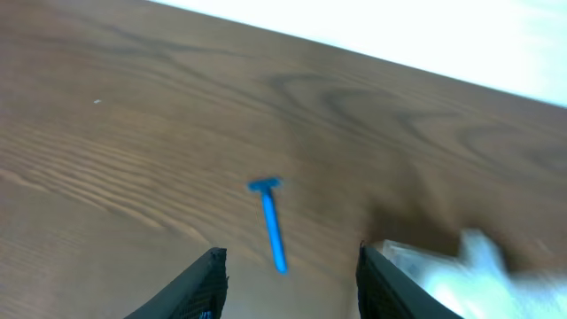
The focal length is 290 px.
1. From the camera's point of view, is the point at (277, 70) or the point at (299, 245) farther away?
The point at (277, 70)
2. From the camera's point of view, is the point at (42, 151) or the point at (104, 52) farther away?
The point at (104, 52)
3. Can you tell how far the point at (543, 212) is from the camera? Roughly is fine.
15 inches
